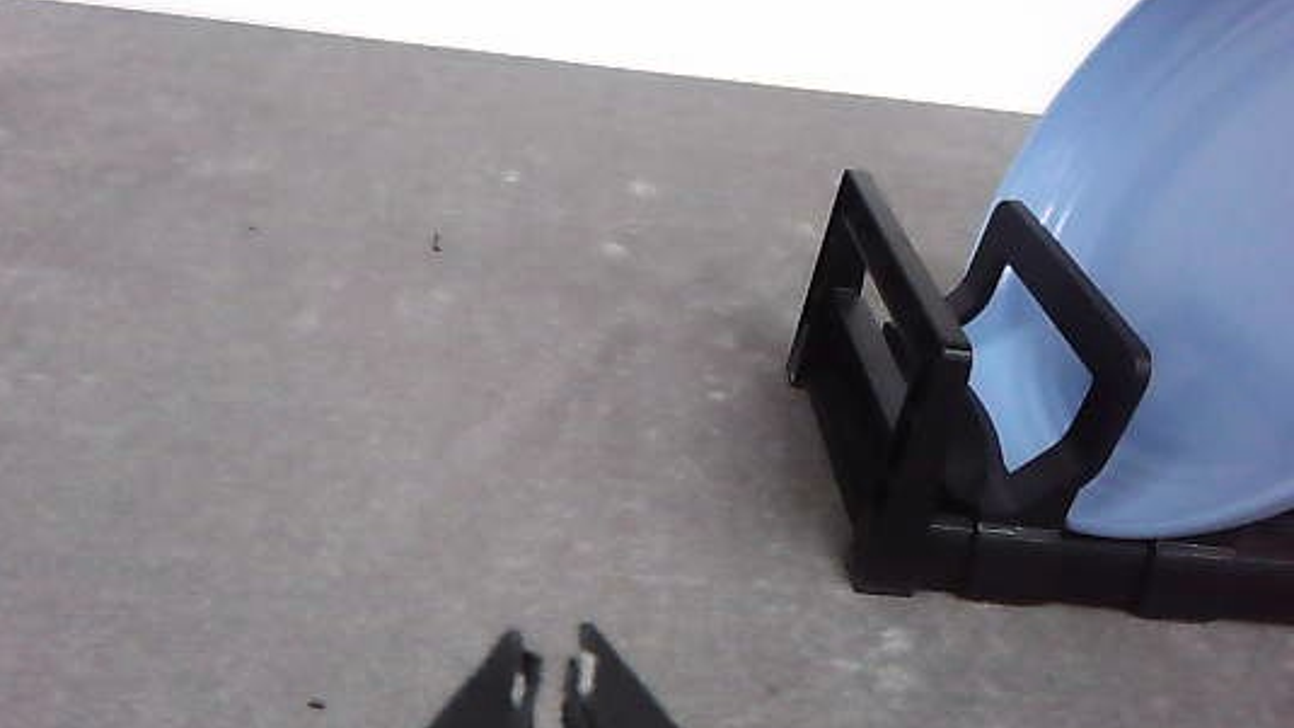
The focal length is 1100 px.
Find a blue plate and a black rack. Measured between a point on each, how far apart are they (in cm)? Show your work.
Blue plate: pixel (1157, 165), depth: about 36.6 cm
Black rack: pixel (946, 521), depth: about 30.8 cm
Difference across the image: about 14.3 cm
Depth difference = 36.6 - 30.8 = 5.8 cm
Total distance = sqrt(difference across the image^2 + depth difference^2) = sqrt(14.3^2 + 5.8^2) = 15.4 cm
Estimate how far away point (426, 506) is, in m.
0.32
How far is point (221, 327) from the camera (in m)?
0.39
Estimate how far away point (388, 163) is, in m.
0.53
